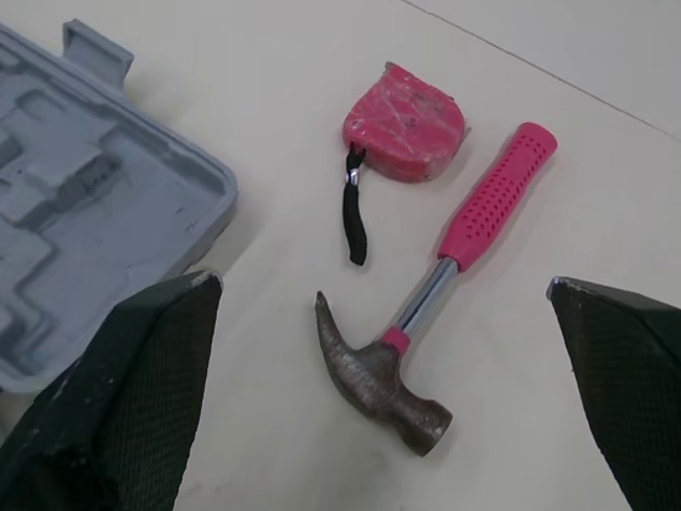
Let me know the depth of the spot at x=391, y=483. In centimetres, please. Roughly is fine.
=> It's 19 cm away.
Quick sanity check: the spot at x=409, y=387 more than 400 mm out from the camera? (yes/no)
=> No.
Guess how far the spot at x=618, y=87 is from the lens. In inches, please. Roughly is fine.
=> 12 in.
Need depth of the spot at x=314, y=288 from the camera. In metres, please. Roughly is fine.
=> The depth is 0.22 m.
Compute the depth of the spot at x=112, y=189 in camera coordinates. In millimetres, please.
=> It's roughly 227 mm from the lens.
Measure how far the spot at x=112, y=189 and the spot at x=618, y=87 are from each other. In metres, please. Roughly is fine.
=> Straight line: 0.31 m.
